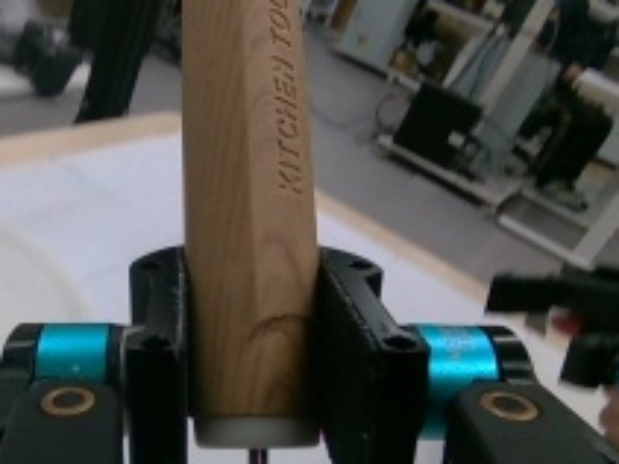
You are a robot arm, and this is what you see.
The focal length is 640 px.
Prompt: Work out how far point (7, 133) is from point (520, 130). Use m. No need to be exact. Number only.
Response: 2.5

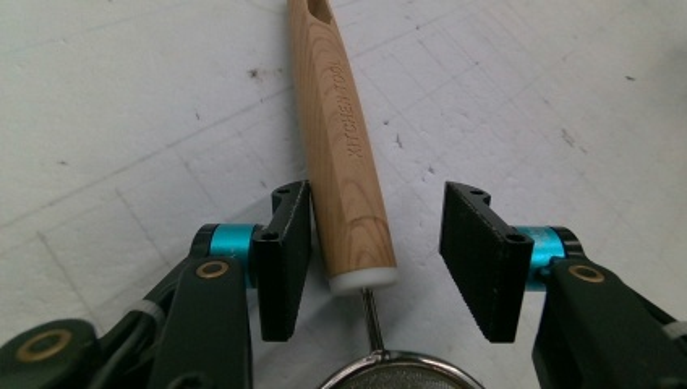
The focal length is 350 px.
Prompt: Work out how far point (386, 89) is from point (307, 289). Use m. No need to be exact. Number only.
Response: 0.1

